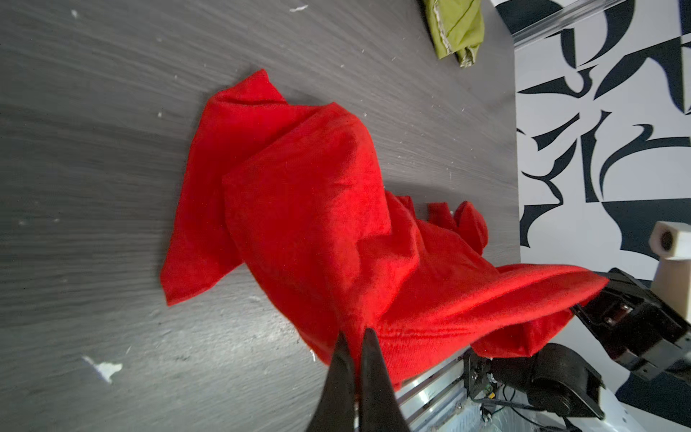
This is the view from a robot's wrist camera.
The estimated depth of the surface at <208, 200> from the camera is 16.5 cm.
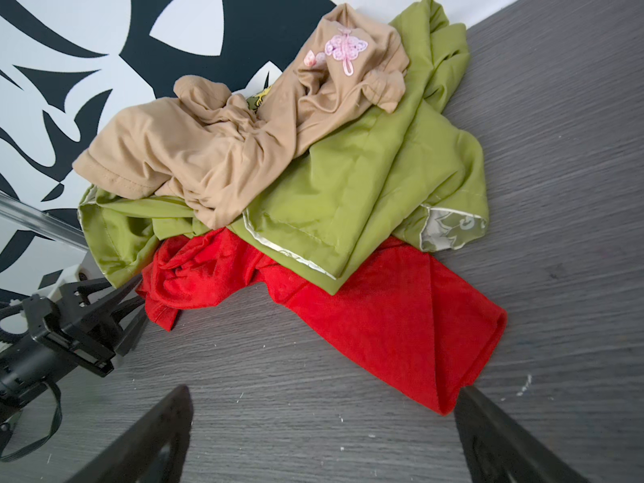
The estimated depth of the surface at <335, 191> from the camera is 19.9 cm.
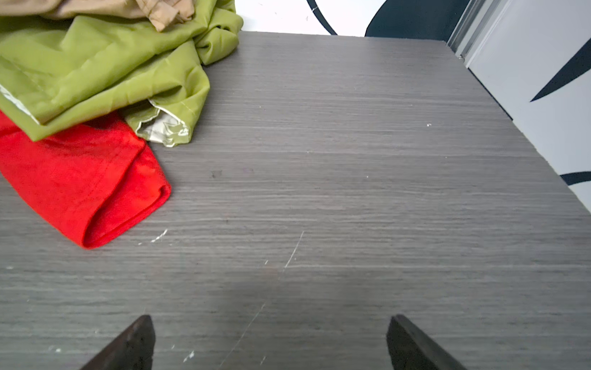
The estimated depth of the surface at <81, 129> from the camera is 18.4 cm.
